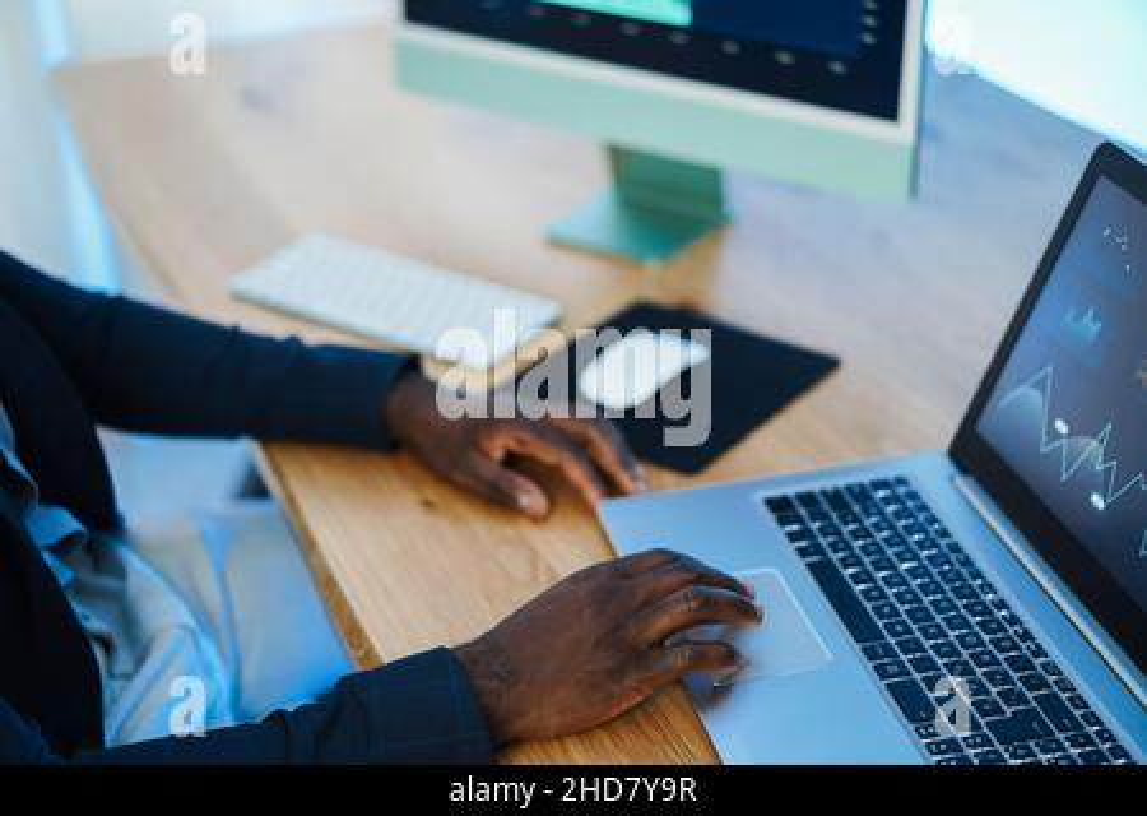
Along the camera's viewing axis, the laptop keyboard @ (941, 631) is 1.38 m out.
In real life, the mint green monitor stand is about 0.15 m long.
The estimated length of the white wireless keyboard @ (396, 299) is 0.25 m.
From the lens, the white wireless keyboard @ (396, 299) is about 1.79 m away.
